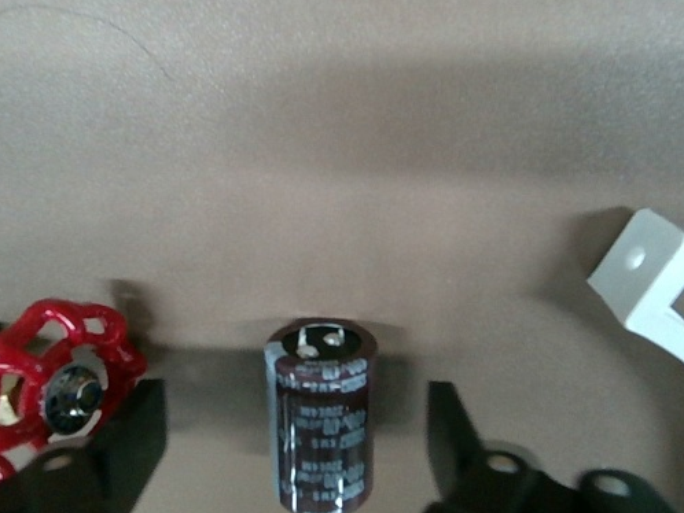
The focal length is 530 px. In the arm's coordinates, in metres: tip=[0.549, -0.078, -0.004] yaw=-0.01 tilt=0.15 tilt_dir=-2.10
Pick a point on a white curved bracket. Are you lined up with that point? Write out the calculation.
White curved bracket: at (673, 335)
Going straight down, the gripper lands at: (295, 418)
Error right in the picture ≈ 0.095 m
Error up in the picture ≈ 0.041 m
Picture right, in the arm's axes = (cos(yaw), sin(yaw)) = (cos(-0.01), sin(-0.01)) = (1.000, -0.010)
Picture up, in the arm's axes = (-sin(yaw), cos(yaw)) = (0.010, 1.000)
Move = error right · picture right + error up · picture up = 0.095 · (1.000, -0.010) + 0.041 · (0.010, 1.000) = (0.095, 0.040) m
Goal = tip + move = (0.549, -0.078) + (0.095, 0.040) = (0.644, -0.038) m
Length of the move = √(0.095² + 0.040²) = 0.103 m
Lined up (within 0.02 m)? 0.103 ≥ 0.02, so no
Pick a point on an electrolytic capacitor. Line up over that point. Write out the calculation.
Electrolytic capacitor: at (320, 417)
Going straight down, the gripper lands at: (295, 418)
Error right in the picture ≈ 0.011 m
Error up in the picture ≈ 0.018 m
Picture right, in the arm's axes = (cos(yaw), sin(yaw)) = (cos(-0.01), sin(-0.01)) = (1.000, -0.010)
Picture up, in the arm's axes = (-sin(yaw), cos(yaw)) = (0.010, 1.000)
Move = error right · picture right + error up · picture up = 0.011 · (1.000, -0.010) + 0.018 · (0.010, 1.000) = (0.011, 0.018) m
Goal = tip + move = (0.549, -0.078) + (0.011, 0.018) = (0.560, -0.060) m
Length of the move = √(0.011² + 0.018²) = 0.021 m
Already lined up (within 0.02 m)? 0.021 ≥ 0.02, so no
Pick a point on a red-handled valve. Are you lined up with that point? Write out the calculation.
Red-handled valve: at (48, 371)
Going straight down, the gripper lands at: (295, 418)
Error right in the picture ≈ -0.055 m
Error up in the picture ≈ 0.032 m
Picture right, in the arm's axes = (cos(yaw), sin(yaw)) = (cos(-0.01), sin(-0.01)) = (1.000, -0.010)
Picture up, in the arm's axes = (-sin(yaw), cos(yaw)) = (0.010, 1.000)
Move = error right · picture right + error up · picture up = -0.055 · (1.000, -0.010) + 0.032 · (0.010, 1.000) = (-0.055, 0.033) m
Goal = tip + move = (0.549, -0.078) + (-0.055, 0.033) = (0.494, -0.045) m
Length of the move = √((-0.055)² + 0.033²) = 0.064 m
Lined up (within 0.02 m)? 0.064 ≥ 0.02, so no
